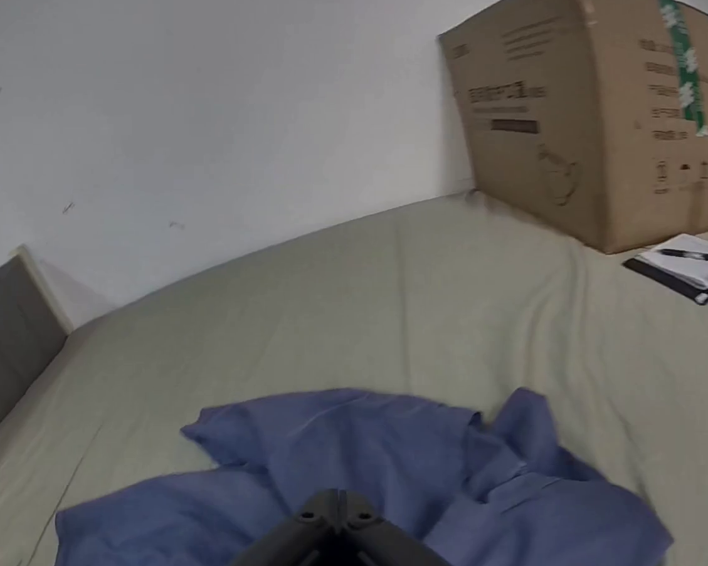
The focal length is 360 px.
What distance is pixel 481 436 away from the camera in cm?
27.5

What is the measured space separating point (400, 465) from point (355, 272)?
18.04 inches

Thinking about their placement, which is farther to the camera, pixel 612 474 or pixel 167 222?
pixel 167 222

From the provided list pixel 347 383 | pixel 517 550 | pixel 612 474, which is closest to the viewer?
pixel 517 550

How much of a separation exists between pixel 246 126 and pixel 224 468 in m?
0.912

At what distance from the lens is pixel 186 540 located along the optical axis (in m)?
0.241

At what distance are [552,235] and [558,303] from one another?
0.876ft

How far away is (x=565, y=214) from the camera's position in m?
0.651

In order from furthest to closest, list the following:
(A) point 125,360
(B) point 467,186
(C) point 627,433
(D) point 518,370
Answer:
(B) point 467,186 > (A) point 125,360 > (D) point 518,370 > (C) point 627,433

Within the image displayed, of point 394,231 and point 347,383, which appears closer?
point 347,383

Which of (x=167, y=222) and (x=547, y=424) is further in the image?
(x=167, y=222)

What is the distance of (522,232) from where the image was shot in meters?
0.693

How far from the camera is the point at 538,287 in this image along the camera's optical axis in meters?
0.495

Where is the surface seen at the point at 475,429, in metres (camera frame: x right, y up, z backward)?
(0.112, -0.128, -0.292)

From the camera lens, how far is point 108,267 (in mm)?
1017

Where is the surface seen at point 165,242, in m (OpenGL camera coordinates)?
(-0.586, 0.144, -1.025)

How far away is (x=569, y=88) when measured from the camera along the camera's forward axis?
503mm

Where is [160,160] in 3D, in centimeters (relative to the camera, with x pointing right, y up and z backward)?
(-55.9, 38.5, -92.8)

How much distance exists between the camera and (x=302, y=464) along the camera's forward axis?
0.282m

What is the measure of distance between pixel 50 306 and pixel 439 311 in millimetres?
1283

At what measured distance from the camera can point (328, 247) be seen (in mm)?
878

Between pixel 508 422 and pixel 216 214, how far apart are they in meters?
0.981

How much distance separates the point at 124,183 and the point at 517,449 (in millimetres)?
1164
